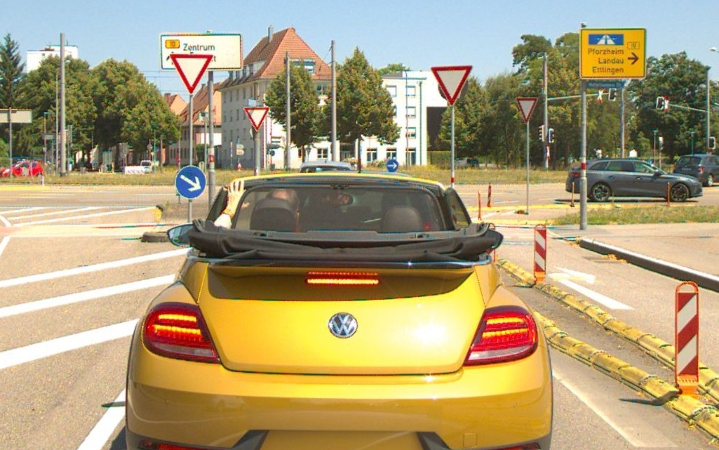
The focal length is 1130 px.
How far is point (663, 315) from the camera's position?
465 inches

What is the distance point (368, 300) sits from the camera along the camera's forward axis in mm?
4479

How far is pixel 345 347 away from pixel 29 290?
33.7 ft

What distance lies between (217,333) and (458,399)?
96 cm

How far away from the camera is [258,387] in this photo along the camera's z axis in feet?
14.0

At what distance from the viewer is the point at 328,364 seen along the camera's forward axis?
4.30 m

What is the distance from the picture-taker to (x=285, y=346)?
4.36 m

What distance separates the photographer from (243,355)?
170 inches

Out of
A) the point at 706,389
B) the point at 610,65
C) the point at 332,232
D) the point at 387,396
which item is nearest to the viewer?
the point at 387,396

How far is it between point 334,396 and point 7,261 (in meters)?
15.0

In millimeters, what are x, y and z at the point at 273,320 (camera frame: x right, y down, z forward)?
(-333, 352, 4421)

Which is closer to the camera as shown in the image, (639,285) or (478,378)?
(478,378)

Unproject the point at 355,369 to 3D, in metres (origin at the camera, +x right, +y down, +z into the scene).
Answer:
(-0.02, 0.52, 4.30)

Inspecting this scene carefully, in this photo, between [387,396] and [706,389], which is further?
[706,389]

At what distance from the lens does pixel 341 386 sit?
427cm

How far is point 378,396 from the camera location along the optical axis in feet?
13.5

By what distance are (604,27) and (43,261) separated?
13872mm

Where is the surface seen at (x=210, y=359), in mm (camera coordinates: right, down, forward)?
(-582, 496, 4454)

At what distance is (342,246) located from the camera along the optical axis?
4772 mm

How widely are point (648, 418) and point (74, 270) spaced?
1088 centimetres

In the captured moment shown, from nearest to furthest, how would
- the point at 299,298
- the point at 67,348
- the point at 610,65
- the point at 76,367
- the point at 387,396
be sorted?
the point at 387,396 < the point at 299,298 < the point at 76,367 < the point at 67,348 < the point at 610,65

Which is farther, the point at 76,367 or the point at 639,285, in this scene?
the point at 639,285

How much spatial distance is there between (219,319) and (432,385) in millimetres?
869
